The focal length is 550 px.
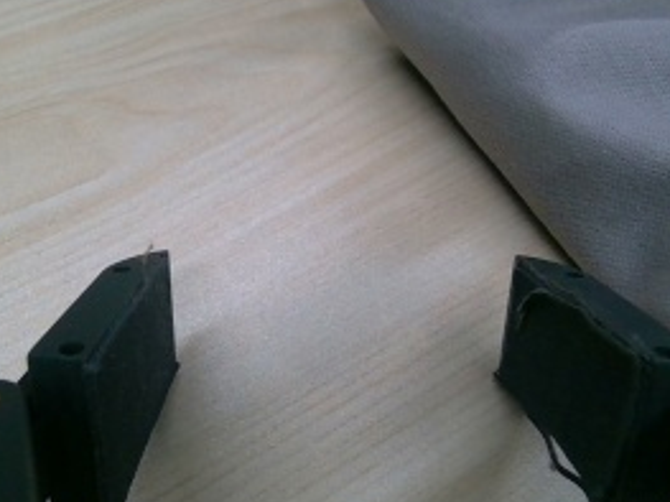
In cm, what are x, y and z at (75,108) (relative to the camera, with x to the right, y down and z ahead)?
(-6.6, -3.6, 13.6)

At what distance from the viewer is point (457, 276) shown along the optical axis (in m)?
0.12

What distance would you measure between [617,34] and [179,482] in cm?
11.8

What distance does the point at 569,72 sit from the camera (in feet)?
0.37

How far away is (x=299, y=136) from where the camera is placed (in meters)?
0.14

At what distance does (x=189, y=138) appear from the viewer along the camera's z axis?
0.13m

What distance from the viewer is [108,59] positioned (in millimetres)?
146

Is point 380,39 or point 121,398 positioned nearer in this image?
point 121,398

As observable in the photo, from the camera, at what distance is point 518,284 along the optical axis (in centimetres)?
9.1

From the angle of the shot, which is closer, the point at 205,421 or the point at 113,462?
the point at 113,462

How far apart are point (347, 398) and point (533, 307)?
0.04 meters

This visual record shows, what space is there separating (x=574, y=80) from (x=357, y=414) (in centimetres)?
7.6

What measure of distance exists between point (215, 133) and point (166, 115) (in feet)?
0.05

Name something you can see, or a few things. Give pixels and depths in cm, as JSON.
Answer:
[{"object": "shorts", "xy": [648, 115], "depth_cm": 10.8}]

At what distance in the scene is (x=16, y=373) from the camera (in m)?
0.10

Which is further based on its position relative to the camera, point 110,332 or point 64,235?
point 64,235

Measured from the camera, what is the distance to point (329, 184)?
12.8 centimetres

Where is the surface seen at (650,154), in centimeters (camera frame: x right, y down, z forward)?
(5.6, -1.7, 10.4)
